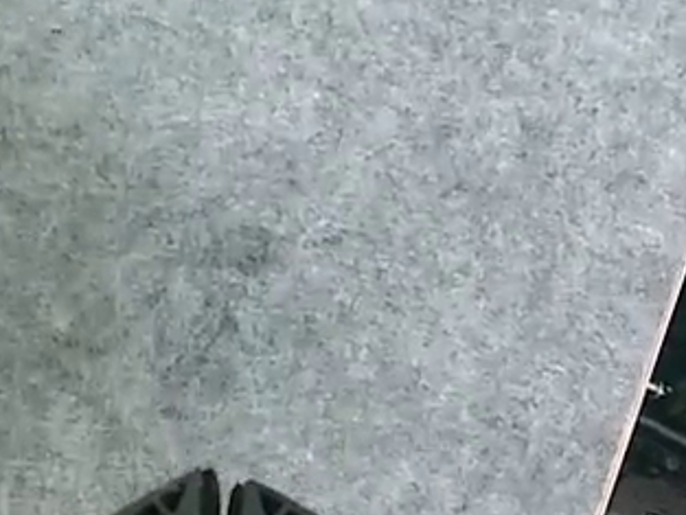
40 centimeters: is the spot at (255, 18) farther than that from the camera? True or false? false
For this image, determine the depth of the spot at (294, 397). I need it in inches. about 8.7 inches
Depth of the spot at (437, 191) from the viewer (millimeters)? about 247 millimeters
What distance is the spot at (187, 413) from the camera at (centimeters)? about 21.4 centimeters
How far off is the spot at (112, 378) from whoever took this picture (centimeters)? about 21.2 centimeters
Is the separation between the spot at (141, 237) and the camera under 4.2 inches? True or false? false
